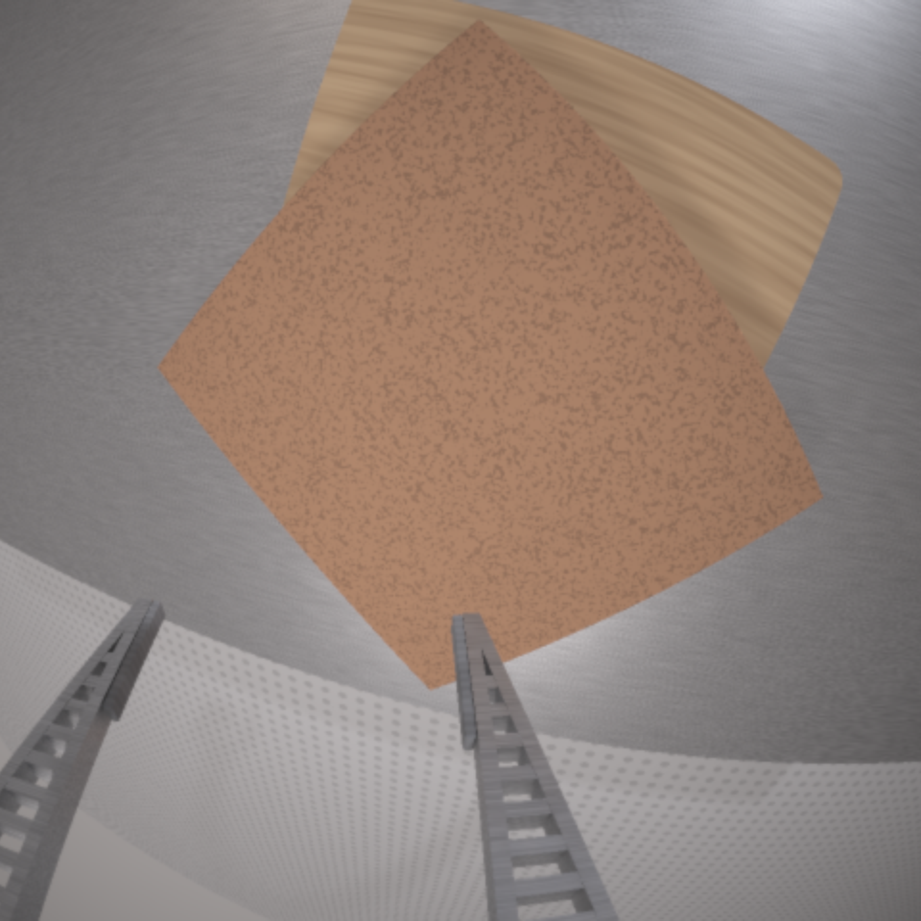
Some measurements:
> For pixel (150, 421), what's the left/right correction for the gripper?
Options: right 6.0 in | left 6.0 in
left 6.0 in
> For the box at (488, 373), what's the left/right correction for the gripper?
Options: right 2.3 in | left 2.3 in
right 2.3 in
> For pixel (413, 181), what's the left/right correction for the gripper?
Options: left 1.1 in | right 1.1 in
right 1.1 in
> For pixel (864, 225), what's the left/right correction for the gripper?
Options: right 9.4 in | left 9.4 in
right 9.4 in
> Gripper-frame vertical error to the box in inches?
Up 0.5 in
